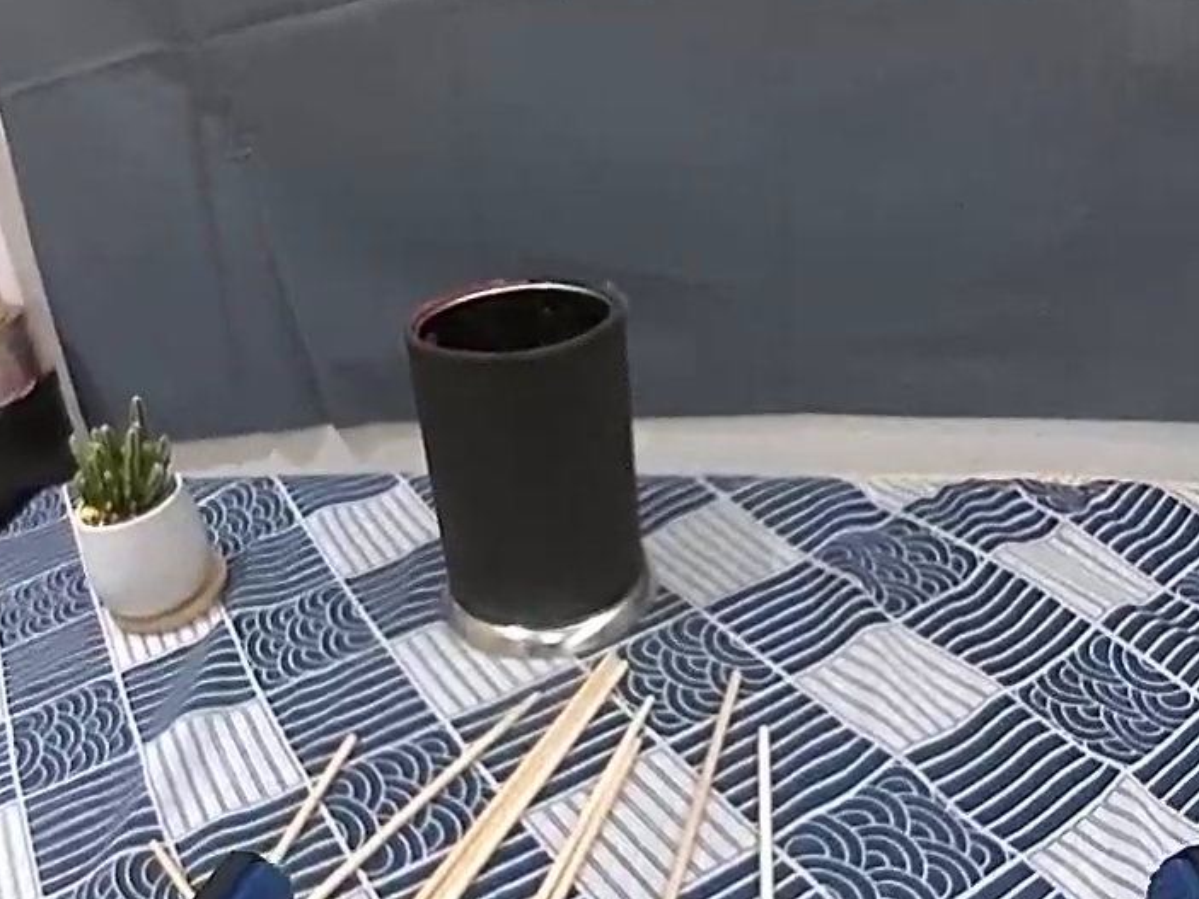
Where should a text box go to avoid covering the small potted succulent @ (145, 551), right or left?
Answer: Right
Which side of the pale chopstick @ (695, 814), left or right in the image, would need padding to protect it from a sideways knock against the small potted succulent @ (145, 551)?
Answer: Left
